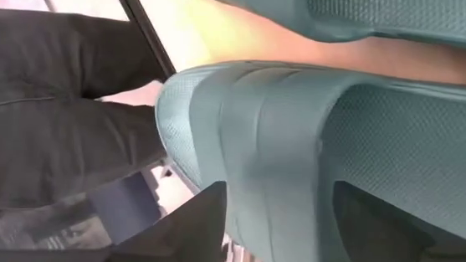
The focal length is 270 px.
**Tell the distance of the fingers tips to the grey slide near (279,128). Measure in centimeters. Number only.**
2.5

